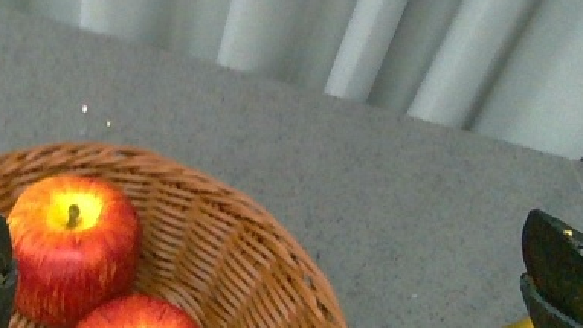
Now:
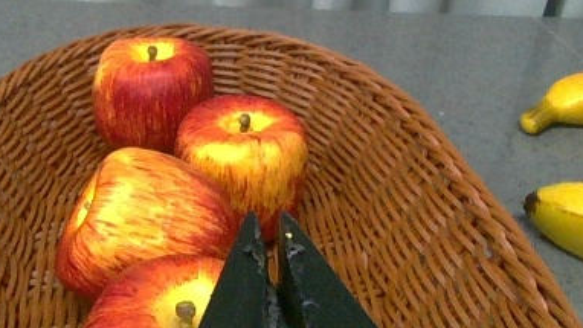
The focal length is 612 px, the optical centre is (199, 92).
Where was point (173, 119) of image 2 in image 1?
[72, 309]
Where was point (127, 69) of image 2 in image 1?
[32, 240]
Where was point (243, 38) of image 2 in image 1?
[198, 190]
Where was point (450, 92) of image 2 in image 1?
[436, 262]
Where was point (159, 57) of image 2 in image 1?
[78, 224]
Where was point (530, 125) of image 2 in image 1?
out of view
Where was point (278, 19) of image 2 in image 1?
[281, 99]
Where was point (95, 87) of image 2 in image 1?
hidden
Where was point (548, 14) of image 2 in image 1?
out of view
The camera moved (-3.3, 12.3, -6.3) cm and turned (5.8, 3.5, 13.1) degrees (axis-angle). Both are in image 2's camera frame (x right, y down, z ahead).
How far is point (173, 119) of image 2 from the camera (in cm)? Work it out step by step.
In image 1: (72, 309)
Lens distortion: small
With the camera's turn undone = (72, 309) rotated by (-5.8, -3.5, -13.1) degrees = (89, 414)
Parallax in y = 414 - 119 = 295 px
Pixels from centre = 414 - 92 = 322 px
Depth = (focal length * move down - pixels from centre * move ahead) / parallax = (612 * 12.3 - 322 * (-6.3)) / 295 = (7527.6 - (-2028.6)) / 295 = 9556.2 / 295 = 32.4 cm
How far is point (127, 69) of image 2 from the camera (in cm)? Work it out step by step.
In image 1: (32, 240)
Lens distortion: small
With the camera's turn undone = (32, 240) rotated by (-5.8, -3.5, -13.1) degrees = (32, 351)
Parallax in y = 351 - 69 = 282 px
Pixels from centre = 351 - 92 = 259 px
Depth = (focal length * move down - pixels from centre * move ahead) / parallax = (612 * 12.3 - 259 * (-6.3)) / 282 = (7527.6 - (-1631.7)) / 282 = 9159.3 / 282 = 32.5 cm
